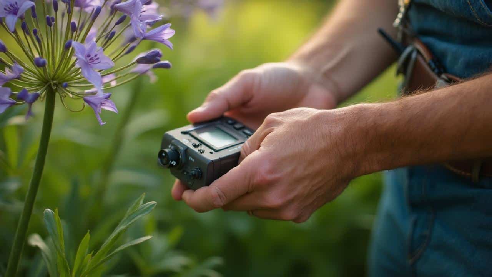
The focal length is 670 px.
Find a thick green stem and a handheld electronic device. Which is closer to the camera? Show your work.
Thick green stem: at (31, 187), depth ~ 58.6 cm
Handheld electronic device: at (203, 150), depth ~ 67.6 cm
Compare the depths: 58.6 < 67.6
Closer: thick green stem
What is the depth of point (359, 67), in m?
0.855
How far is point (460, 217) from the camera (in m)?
0.700
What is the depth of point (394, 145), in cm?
64.9
